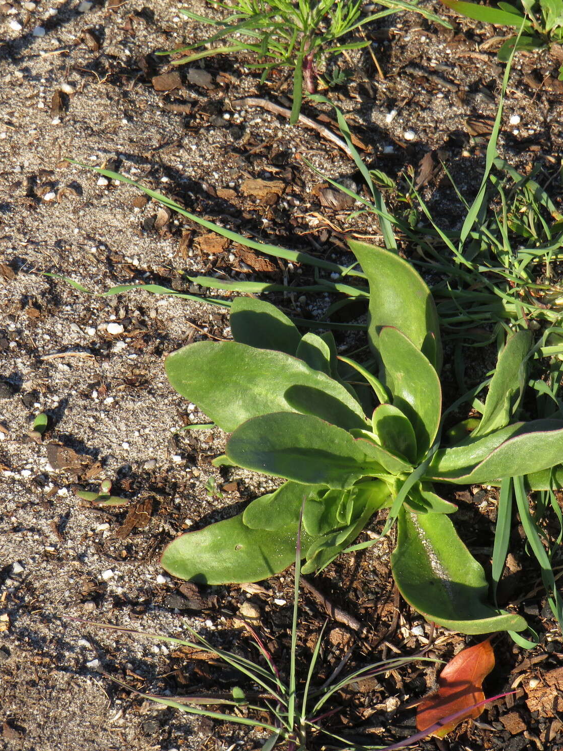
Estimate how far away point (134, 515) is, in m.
2.004
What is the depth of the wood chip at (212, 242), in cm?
237.7
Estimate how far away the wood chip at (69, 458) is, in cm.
206.2
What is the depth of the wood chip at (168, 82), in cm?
264.8
